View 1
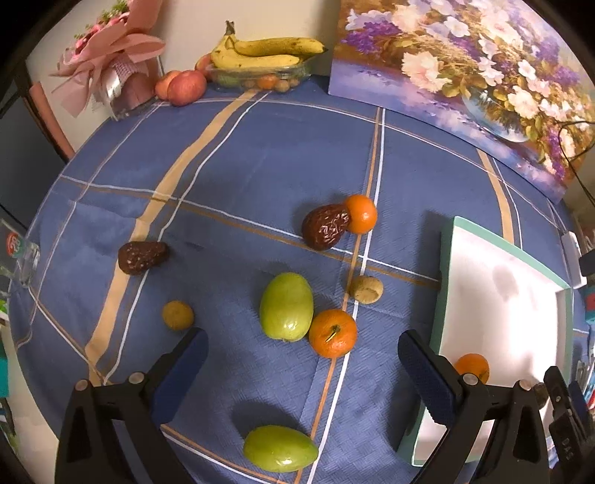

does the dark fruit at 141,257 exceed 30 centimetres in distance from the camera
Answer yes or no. No.
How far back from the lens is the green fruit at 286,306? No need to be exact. 15 centimetres.
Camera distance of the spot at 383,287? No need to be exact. 19 centimetres.
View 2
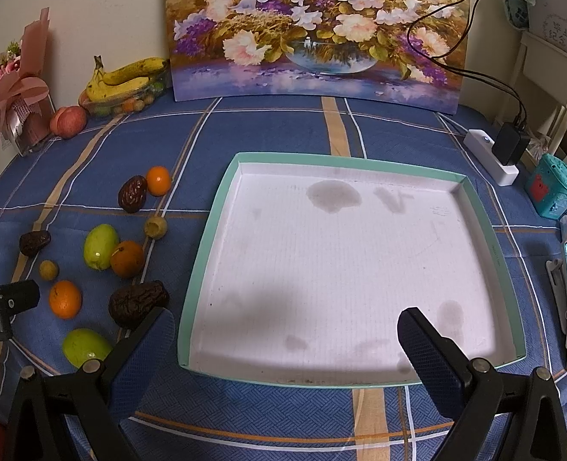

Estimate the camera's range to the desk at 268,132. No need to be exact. 36 centimetres.
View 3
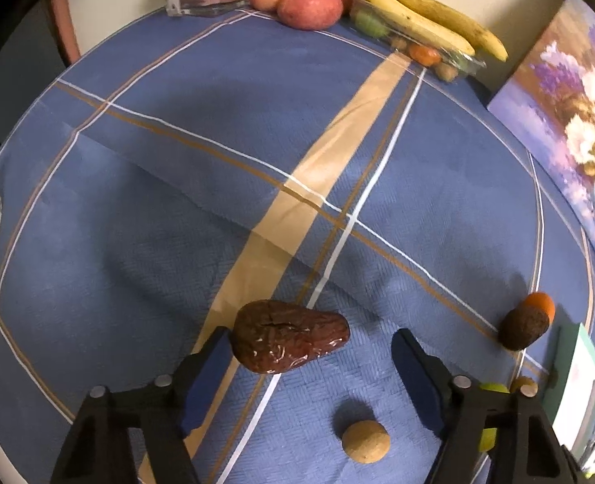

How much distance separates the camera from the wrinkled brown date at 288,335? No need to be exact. 10 centimetres.
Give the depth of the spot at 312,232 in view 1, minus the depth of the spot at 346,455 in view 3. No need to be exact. 8 centimetres.
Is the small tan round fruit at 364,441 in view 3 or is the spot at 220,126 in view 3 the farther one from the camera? The spot at 220,126 in view 3.
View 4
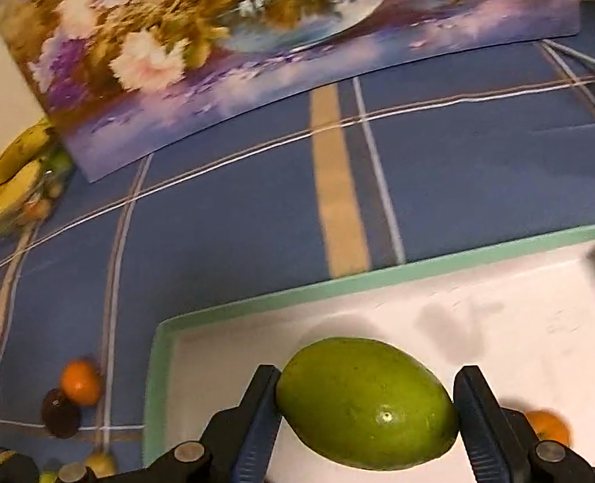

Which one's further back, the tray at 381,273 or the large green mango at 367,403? The tray.
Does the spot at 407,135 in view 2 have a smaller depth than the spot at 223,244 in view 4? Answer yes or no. No.
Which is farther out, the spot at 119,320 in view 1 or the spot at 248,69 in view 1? The spot at 248,69 in view 1.
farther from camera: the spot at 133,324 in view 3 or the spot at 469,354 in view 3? The spot at 469,354 in view 3.
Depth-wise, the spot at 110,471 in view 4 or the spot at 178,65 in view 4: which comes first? The spot at 110,471 in view 4.
